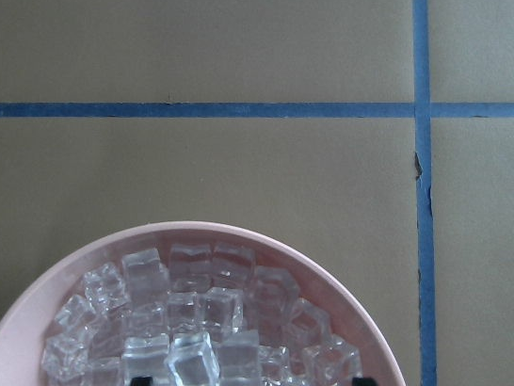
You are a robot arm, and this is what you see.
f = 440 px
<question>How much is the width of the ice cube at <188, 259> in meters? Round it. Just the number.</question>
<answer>0.02</answer>
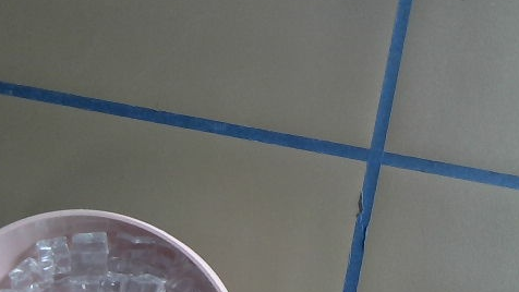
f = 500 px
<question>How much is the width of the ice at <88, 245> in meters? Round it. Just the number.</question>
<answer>0.02</answer>
